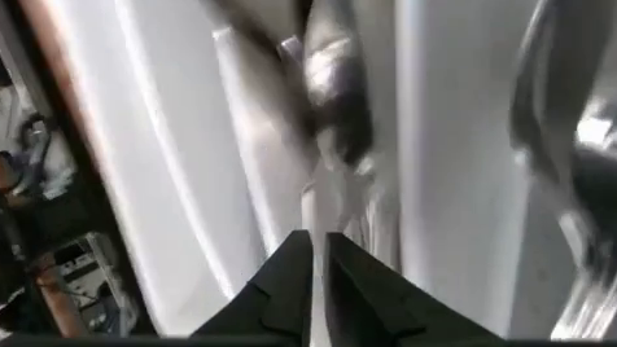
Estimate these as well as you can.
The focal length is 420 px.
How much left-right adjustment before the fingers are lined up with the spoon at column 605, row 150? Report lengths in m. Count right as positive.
+0.050

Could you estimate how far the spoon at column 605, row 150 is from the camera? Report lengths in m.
0.077

